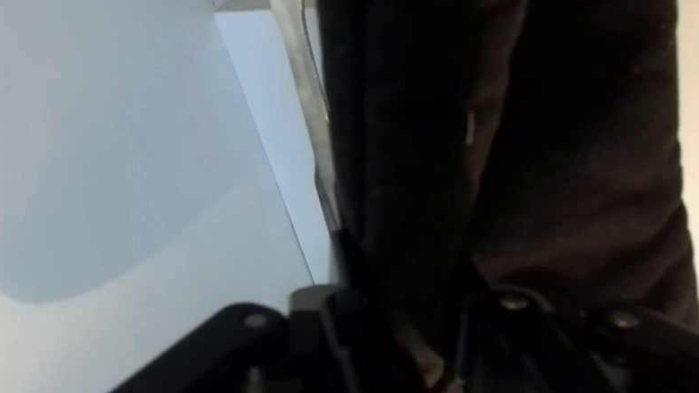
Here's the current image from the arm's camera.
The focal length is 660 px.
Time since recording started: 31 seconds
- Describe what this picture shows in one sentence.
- A blurry close-up from a gripper-mounted camera shows a dark fabric-like item hanging next to a shiny metallic strip, with pale surfaces on either side and black gripper parts along the bottom.
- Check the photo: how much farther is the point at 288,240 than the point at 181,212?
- 7.5 centimetres
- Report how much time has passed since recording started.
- 31 seconds
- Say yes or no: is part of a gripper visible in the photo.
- Yes, part of a gripper is visible.
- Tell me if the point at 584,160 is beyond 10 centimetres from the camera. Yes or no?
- yes
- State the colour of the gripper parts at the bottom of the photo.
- The gripper parts are black.
